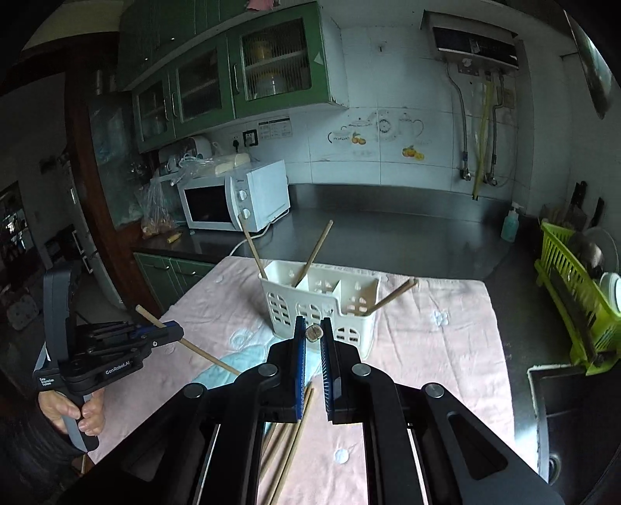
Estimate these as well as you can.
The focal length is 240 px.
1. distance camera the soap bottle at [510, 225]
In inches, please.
27.4 inches
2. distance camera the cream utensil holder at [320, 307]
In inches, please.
14.1 inches
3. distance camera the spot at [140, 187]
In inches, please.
42.6 inches
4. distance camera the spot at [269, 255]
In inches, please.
30.6 inches
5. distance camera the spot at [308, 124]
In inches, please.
38.3 inches
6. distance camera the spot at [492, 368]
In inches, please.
12.4 inches
